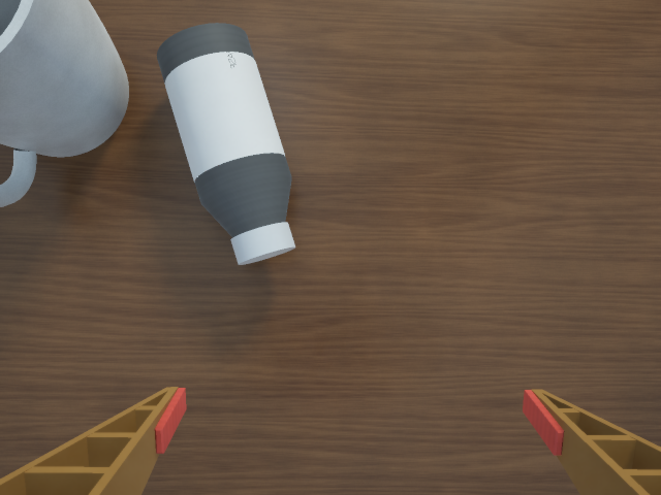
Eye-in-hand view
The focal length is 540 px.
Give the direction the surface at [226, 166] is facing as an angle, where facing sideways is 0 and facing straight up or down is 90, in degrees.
79 deg.
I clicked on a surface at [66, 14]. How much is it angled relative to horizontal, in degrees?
89 deg.
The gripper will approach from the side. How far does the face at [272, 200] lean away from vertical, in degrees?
46 deg.
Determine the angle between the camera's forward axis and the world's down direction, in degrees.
5 deg.
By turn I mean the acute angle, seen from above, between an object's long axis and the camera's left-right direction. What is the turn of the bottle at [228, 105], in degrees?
72 deg.
